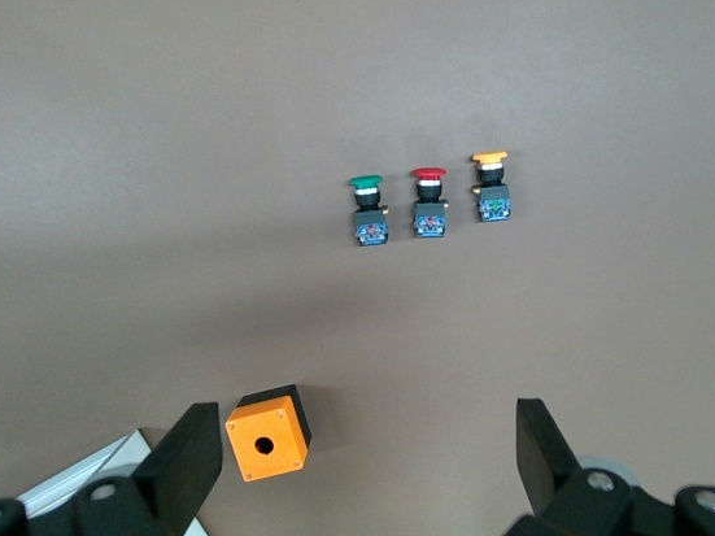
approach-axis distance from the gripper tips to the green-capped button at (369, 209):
41.8 cm.
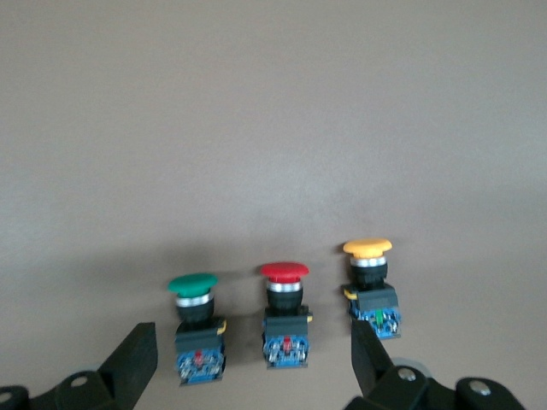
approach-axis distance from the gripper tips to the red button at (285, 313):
9.1 cm.
